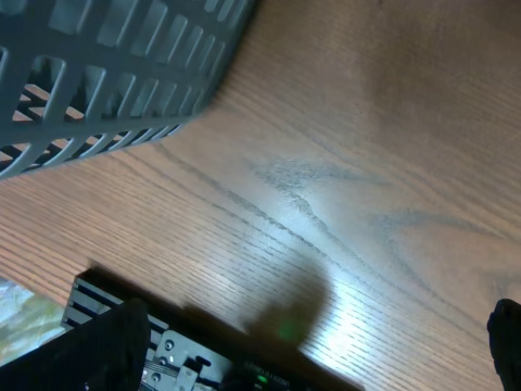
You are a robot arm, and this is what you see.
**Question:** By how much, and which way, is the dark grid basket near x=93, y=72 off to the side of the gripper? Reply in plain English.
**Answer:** 3.9in left, roughly.

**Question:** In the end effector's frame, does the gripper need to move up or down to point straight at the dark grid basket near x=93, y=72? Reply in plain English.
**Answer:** Move the gripper up.

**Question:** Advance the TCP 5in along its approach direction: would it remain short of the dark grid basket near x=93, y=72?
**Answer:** nope

